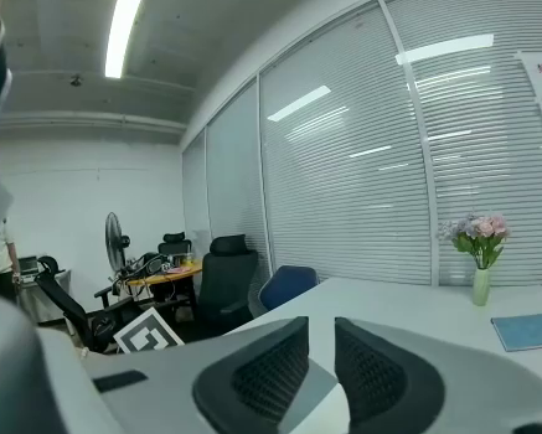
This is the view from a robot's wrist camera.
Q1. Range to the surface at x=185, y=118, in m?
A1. 3.11 meters

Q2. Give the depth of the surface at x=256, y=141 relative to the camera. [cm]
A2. 148 centimeters

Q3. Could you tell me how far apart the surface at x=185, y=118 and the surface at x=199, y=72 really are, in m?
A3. 0.80 meters

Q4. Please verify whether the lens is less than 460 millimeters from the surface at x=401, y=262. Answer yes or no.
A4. no

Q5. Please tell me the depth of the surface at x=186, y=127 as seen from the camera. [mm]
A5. 3001 millimeters

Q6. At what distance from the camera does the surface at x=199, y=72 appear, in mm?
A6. 2754 millimeters

